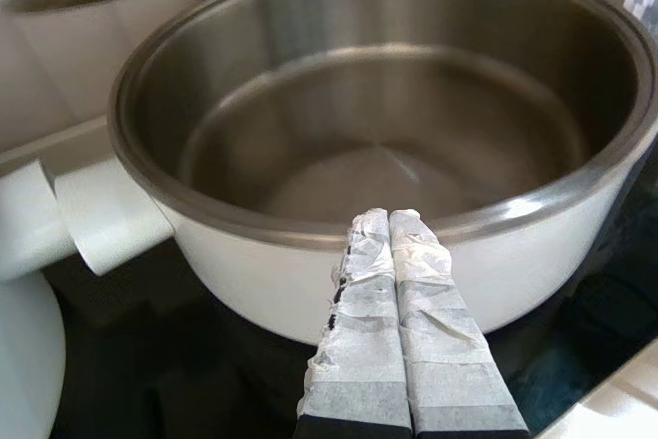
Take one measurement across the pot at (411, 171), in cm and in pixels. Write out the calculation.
True size ≈ 24.3 cm
Endpoints: (128, 171), (628, 171)
Apparent size = 628 - 128 = 500 px
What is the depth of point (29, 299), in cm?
25.0
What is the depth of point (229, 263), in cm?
22.4
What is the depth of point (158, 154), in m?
0.28
